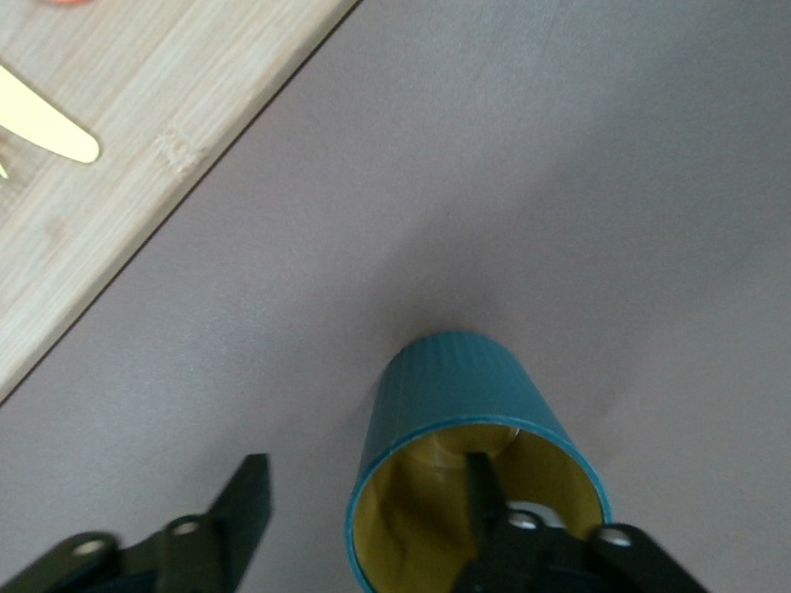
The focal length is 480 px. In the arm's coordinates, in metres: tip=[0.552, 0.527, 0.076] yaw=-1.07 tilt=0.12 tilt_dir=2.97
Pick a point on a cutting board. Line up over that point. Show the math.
Cutting board: pixel (163, 79)
Going straight down, the gripper lands at: (367, 472)
Gap right in the picture ≈ -0.088 m
Gap up in the picture ≈ 0.141 m
Picture right, in the arm's axes = (cos(yaw), sin(yaw)) = (cos(-1.07), sin(-1.07)) = (0.480, -0.877)
Picture up, in the arm's axes = (-sin(yaw), cos(yaw)) = (0.877, 0.480)
Move = gap right × picture right + gap up × picture up = -0.088 × (0.480, -0.877) + 0.141 × (0.877, 0.480) = (0.081, 0.145) m
Goal = tip + move = (0.552, 0.527) + (0.081, 0.145) = (0.633, 0.672) m
Distance to move = √(0.081² + 0.145²) = 0.166 m
Lined up already (within 0.02 m)? 0.166 ≥ 0.02, so no
